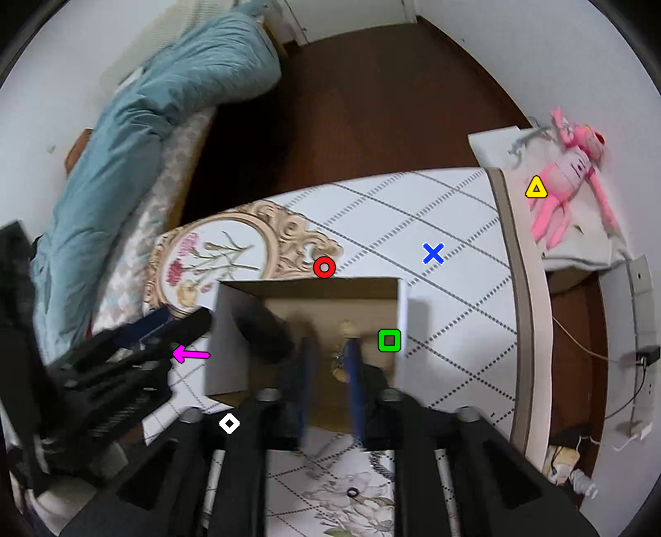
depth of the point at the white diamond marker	65 mm
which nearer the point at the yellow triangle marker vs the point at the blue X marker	the point at the blue X marker
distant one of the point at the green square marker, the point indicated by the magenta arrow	the point at the green square marker
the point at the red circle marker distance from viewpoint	281 mm
